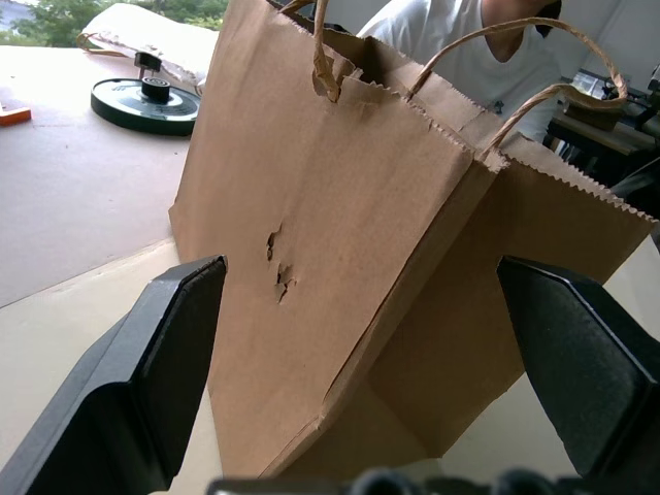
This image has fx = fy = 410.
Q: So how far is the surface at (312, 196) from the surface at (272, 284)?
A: Estimated: 1.4 inches.
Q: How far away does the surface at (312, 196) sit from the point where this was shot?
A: That's 4.9 inches.
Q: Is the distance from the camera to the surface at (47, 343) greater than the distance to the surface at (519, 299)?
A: yes
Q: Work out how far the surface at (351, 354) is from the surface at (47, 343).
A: Looks like 6.0 inches.
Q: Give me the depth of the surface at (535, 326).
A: Roughly 3.4 inches.
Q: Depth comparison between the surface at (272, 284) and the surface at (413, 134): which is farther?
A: I think the surface at (272, 284).
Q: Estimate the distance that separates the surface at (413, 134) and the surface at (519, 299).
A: Around 1.8 inches, point to point.
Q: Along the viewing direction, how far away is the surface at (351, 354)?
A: It's 4.0 inches away.
